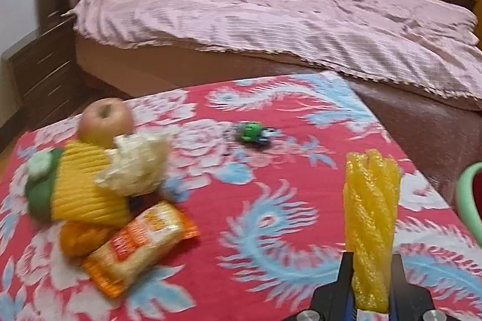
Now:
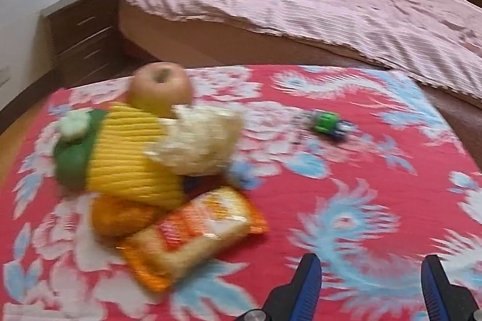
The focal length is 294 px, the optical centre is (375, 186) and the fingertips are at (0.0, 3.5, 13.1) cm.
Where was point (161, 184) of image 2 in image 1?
[111, 206]
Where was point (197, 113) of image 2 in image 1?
[133, 141]
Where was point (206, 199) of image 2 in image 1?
[146, 214]
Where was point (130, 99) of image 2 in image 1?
[81, 135]
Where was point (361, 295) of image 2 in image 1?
[282, 285]
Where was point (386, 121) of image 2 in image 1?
[311, 122]
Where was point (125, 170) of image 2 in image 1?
[81, 198]
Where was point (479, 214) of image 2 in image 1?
[404, 198]
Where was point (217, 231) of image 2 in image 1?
[155, 240]
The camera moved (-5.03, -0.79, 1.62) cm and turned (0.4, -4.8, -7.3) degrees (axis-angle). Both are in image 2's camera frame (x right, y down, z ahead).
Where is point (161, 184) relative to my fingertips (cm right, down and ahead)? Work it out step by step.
Match in image 1: (111, 206)
Lens distortion: too large to triangulate
Depth ≈ 16.4 cm
Right of the camera ≈ -14.8 cm
Down from the camera ≈ -0.2 cm
Offset = (right, down, depth) - fingertips = (-14.8, -0.2, 16.4) - (0.0, 3.5, 13.1) = (-14.8, -3.7, 3.3) cm
Between the fingers? no
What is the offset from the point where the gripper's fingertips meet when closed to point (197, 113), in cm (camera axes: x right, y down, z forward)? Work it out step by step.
Match in image 1: (133, 141)
Lens distortion: too large to triangulate
Depth ≈ 17.2 cm
Right of the camera ≈ -12.3 cm
Down from the camera ≈ -5.1 cm
Offset = (right, down, depth) - fingertips = (-12.3, -5.1, 17.2) - (0.0, 3.5, 13.1) = (-12.3, -8.6, 4.1) cm
Between the fingers? no
